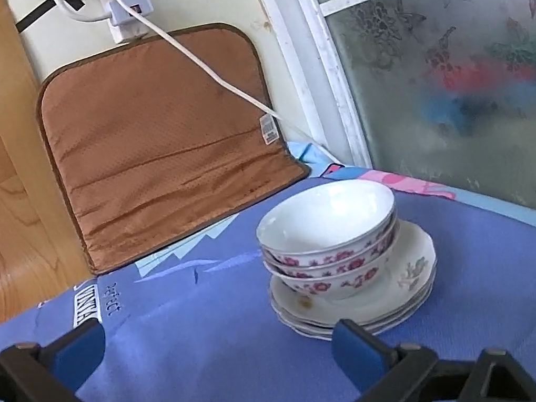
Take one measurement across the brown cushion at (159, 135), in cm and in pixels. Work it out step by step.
Physical size ≈ 33.0 cm
Endpoints: (57, 183), (240, 97)
Size in pixels = sqrt((240 - 57)^2 + (183 - 97)^2) = 202 px
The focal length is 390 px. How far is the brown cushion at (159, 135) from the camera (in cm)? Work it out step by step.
Distance = focal length * physical size / size in pixels = 390 * 33.0 / 202 = 63.7 cm
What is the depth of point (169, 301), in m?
0.374
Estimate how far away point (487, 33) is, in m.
0.332
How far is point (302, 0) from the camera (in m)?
0.590
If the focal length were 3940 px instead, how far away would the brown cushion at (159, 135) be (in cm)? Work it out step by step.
Distance = focal length * physical size / size in pixels = 3940 * 33.0 / 202 = 643.7 cm
